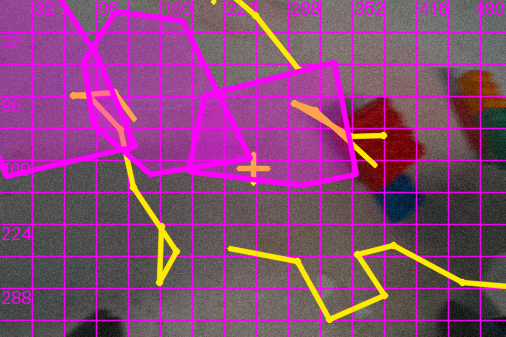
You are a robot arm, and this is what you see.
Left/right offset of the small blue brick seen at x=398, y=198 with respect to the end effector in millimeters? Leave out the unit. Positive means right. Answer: 102
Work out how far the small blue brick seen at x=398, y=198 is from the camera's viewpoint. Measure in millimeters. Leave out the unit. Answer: 289
